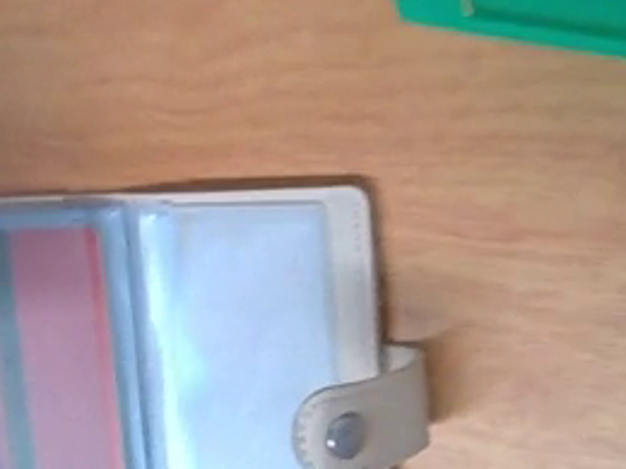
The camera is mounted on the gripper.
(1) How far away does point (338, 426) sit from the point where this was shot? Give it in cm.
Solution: 21.0 cm, roughly.
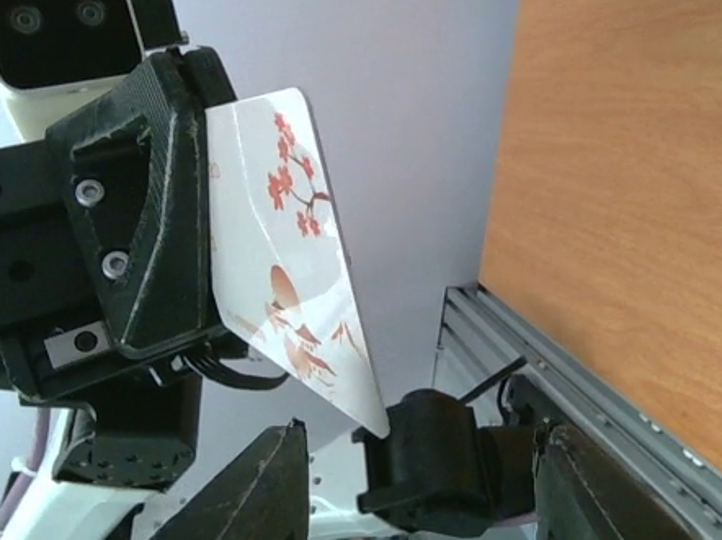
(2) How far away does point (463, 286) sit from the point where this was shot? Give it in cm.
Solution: 75.9 cm, roughly.
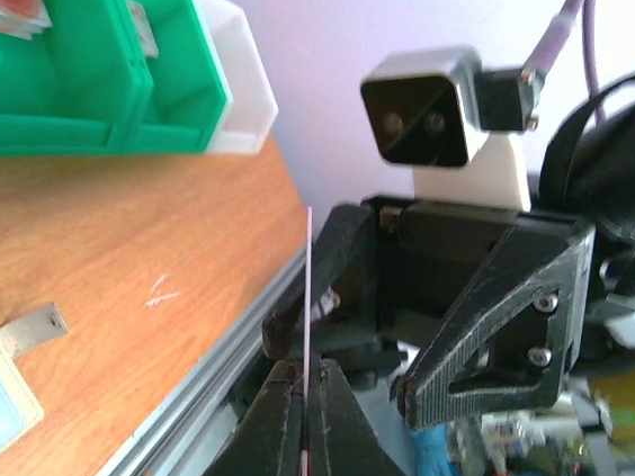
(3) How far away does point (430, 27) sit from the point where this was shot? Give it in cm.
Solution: 62.3 cm, roughly.
